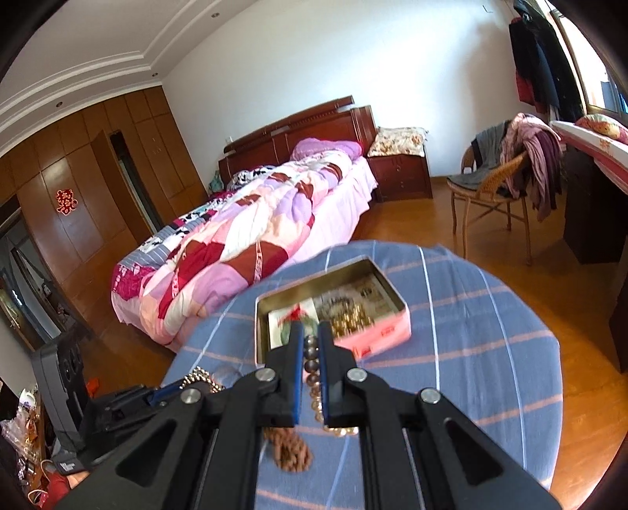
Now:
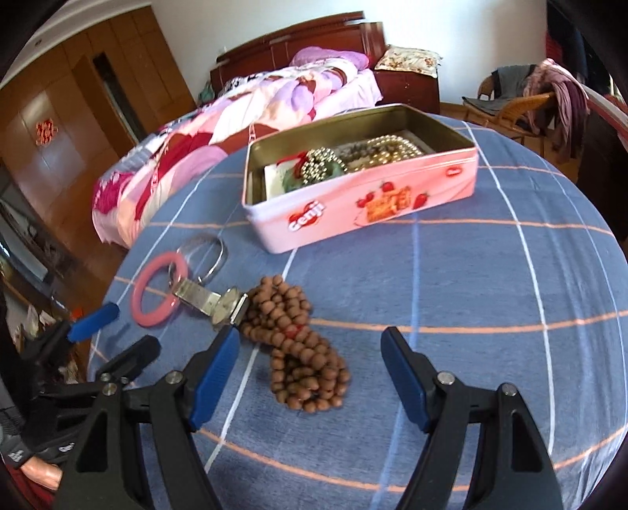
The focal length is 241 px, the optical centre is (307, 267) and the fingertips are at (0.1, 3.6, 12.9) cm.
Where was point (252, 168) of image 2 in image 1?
[259, 315]
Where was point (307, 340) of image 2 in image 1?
[292, 439]
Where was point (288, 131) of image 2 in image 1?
[284, 284]
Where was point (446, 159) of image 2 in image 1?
[381, 326]
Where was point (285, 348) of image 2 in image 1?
[280, 443]
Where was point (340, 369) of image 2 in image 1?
[307, 452]
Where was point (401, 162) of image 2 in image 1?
[351, 331]
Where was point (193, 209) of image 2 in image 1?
[219, 342]
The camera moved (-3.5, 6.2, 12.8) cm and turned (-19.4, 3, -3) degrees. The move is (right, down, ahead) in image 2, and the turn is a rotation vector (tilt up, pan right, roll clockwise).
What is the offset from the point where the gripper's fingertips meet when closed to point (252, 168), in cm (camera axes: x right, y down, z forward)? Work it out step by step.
In image 1: (259, 315)
Lens distortion: too large to triangulate
Depth by eye ≈ 22.6 cm
Right of the camera ≈ -5.6 cm
Down from the camera ≈ -10.2 cm
From the fingertips = (right, down, depth) - fingertips = (-5.6, -10.2, 22.6) - (0.1, 3.6, 12.9) = (-5.7, -13.8, 9.7) cm
Between the fingers? no
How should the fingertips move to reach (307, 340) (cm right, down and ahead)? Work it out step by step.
In image 1: (292, 439)
Lens distortion: too large to triangulate
Depth by eye ≈ 11.9 cm
Right of the camera = (x - centre x) × depth / focal length = (307 - 307) × 11.9 / 241 = 0.0 cm
Down from the camera = (y - centre y) × depth / focal length = (340 - 267) × 11.9 / 241 = 3.6 cm
From the fingertips = (right, down, depth) - fingertips = (0.0, 3.6, 11.9) - (0.1, 3.6, 12.9) = (-0.1, 0.0, -1.0) cm
Between the fingers? yes
